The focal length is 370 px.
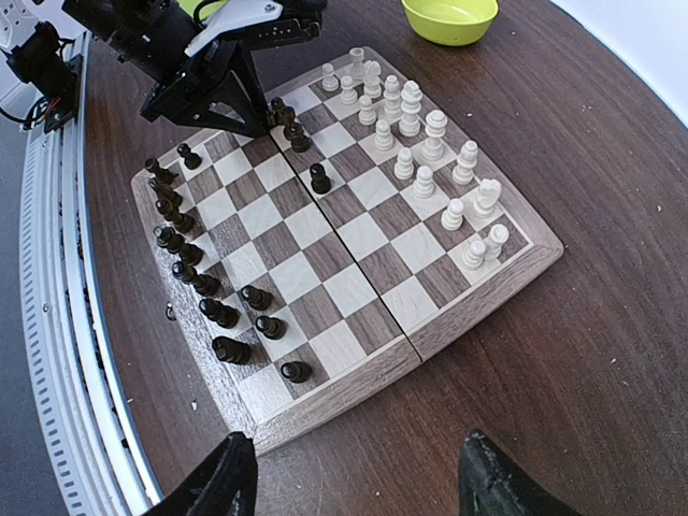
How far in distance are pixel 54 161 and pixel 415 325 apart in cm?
51.3

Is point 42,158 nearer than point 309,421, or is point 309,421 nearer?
point 309,421

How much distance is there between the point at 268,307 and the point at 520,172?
0.819 feet

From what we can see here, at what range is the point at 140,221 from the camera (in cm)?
32.9

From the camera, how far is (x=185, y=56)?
0.22 meters

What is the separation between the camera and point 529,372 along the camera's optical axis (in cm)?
24.6

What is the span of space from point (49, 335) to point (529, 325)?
0.46 metres

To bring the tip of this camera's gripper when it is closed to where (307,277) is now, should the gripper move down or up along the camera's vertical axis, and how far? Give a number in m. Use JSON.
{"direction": "up", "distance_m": 0.038}

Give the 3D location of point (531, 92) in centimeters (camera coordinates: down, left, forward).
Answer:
(-17.9, -20.0, 34.1)

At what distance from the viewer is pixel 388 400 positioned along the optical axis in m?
0.25

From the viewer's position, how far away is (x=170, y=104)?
0.773 feet

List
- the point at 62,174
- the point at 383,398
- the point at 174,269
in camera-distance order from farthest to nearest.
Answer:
the point at 62,174, the point at 383,398, the point at 174,269

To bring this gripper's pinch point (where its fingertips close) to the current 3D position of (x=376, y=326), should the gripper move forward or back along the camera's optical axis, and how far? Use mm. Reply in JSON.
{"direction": "forward", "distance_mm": 154}

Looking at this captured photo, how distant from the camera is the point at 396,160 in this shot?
0.29 meters

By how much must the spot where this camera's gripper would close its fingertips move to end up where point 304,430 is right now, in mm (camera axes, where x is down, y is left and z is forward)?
(63, 32, 134)

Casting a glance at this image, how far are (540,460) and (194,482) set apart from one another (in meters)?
0.26

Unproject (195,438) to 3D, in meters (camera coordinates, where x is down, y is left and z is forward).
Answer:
(0.147, 0.124, 0.252)

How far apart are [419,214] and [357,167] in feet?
0.21

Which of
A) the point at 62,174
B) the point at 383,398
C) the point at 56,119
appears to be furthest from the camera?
the point at 56,119

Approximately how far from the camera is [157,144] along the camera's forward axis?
0.36 metres

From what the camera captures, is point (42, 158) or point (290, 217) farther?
point (42, 158)

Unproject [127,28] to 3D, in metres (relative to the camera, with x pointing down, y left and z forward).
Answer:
(-0.154, 0.150, 0.182)

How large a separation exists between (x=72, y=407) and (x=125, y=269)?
0.15 m

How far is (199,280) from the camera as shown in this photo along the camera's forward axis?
248 mm

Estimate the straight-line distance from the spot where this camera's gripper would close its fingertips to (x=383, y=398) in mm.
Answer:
169

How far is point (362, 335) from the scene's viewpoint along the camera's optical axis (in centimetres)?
24.5

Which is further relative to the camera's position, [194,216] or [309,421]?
[194,216]
